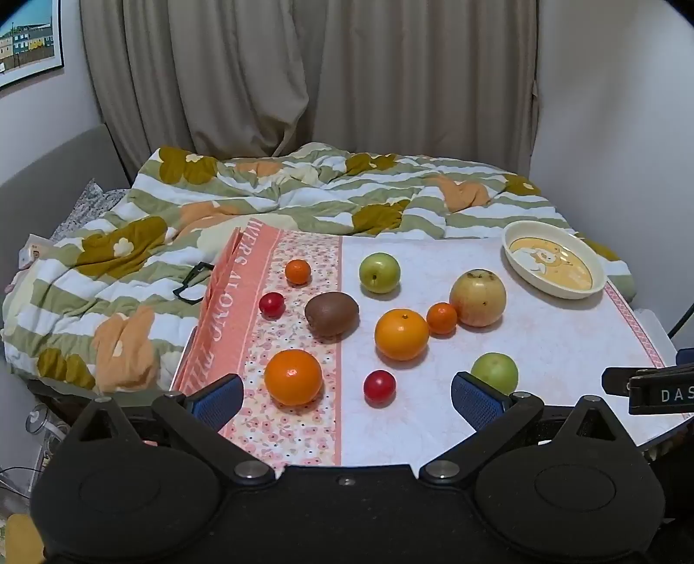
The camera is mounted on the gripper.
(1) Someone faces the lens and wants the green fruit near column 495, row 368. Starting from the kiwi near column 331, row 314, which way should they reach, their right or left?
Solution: left
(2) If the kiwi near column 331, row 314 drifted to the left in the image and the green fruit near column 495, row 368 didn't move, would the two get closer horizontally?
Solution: no
